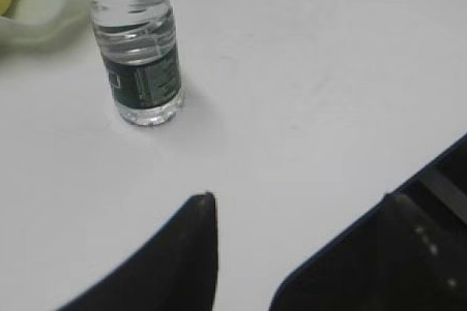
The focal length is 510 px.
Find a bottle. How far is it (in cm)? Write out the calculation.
Pixel: (133, 20)
Opposite edges: (94, 33), (172, 12)
Size in the image = sqrt((172 - 94)^2 + (33 - 12)^2) = 81 px
Real size ≈ 5.7 cm
Depth = focal length * real size / size in the image = 510 * 5.7 / 81 = 35.9 cm
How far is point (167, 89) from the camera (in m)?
0.412
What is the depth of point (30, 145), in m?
0.418
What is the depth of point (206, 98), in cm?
46.4
